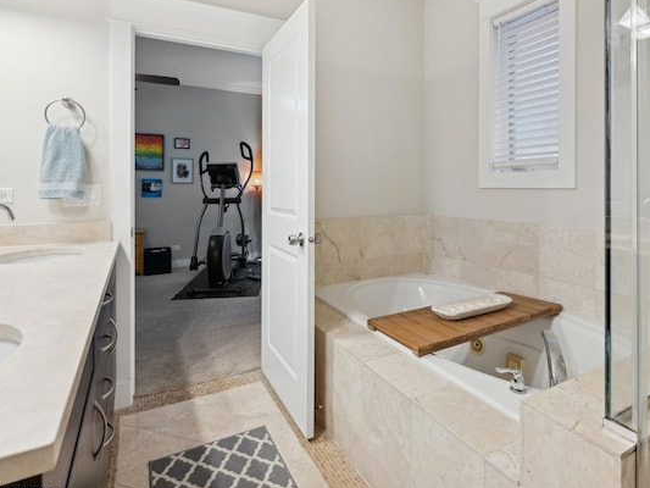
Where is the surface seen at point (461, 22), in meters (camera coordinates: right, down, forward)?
(0.90, -1.46, 2.61)

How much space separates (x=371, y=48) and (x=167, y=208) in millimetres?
4543

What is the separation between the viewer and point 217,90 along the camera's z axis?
6517mm

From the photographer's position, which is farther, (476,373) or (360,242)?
(360,242)

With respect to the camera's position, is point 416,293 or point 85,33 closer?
point 85,33

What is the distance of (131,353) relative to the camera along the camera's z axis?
2332mm

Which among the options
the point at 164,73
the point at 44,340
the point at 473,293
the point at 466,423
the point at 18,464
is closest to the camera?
the point at 18,464

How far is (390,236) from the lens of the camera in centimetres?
287

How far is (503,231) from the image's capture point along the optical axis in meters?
2.37

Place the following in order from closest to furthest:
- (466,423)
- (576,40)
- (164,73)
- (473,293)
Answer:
(466,423) → (576,40) → (473,293) → (164,73)

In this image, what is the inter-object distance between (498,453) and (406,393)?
1.17 feet

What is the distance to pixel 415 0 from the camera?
2.92 metres

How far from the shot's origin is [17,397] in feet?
1.84

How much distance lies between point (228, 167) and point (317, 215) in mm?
3031

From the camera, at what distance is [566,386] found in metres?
1.02

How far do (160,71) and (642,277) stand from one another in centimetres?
533

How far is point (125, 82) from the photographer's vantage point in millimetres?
2211

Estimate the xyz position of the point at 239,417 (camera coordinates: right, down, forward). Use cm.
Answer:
(-44, 90, 213)

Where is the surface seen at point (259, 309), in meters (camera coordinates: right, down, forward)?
(-0.64, 0.64, 4.04)

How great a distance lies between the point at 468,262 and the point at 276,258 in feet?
4.15

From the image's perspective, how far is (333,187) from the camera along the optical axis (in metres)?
2.69

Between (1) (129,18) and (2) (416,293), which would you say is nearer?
(1) (129,18)

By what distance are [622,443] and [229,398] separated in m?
1.98
